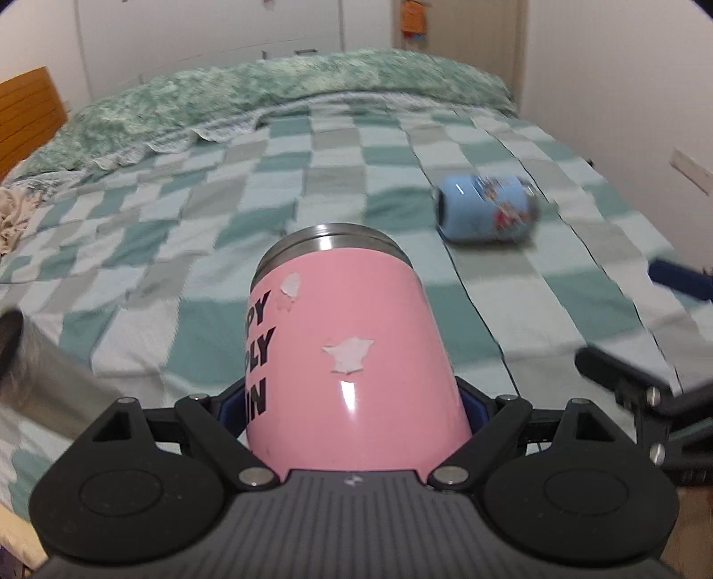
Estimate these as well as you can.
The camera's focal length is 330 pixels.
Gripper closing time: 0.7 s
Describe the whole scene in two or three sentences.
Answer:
A black gripper holds a pink cylindrical object with a metallic rim and black lettering over a bed with a checked cover. A blue cylindrical object lies on the bed further back, and a silvery cylinder shows at the left edge. Patterned fabric runs along the far side of the bed, with pale walls or cabinets behind it.
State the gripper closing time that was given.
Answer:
The gripper closing time is 0.7 s.
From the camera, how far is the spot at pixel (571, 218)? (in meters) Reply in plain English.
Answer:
That's 0.410 m.
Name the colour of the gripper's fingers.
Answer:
Black
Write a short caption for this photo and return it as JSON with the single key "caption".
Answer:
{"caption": "A gripper holding a pink cylinder above a checked bed"}
